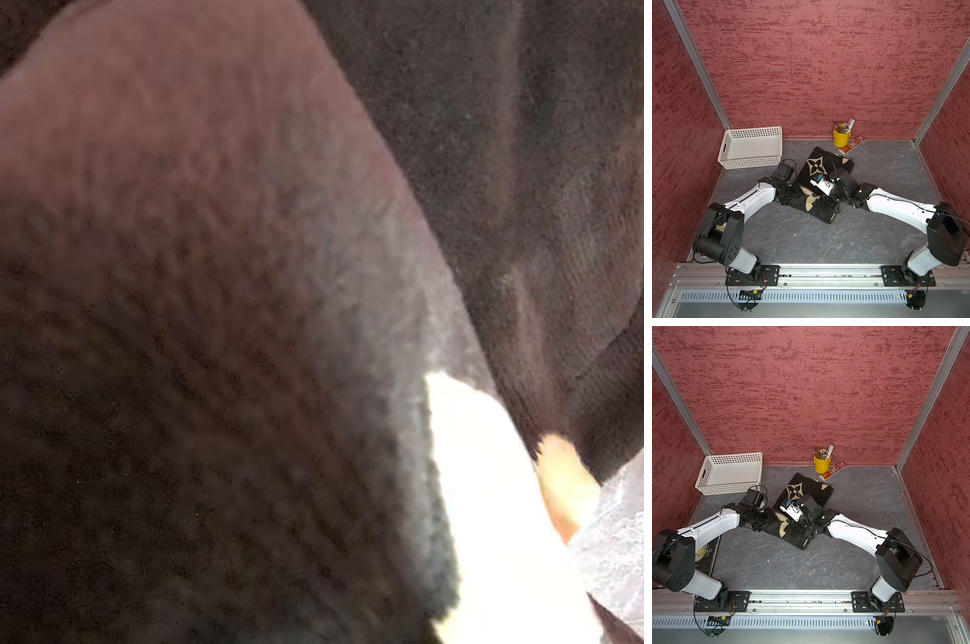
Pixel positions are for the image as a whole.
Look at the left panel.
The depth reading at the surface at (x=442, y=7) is 5.2 inches.
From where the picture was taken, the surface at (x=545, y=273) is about 7.3 inches away.
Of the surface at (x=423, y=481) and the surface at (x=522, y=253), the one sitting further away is the surface at (x=522, y=253).
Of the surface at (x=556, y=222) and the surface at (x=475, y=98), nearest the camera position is the surface at (x=475, y=98).
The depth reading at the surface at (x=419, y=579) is 3.2 inches.
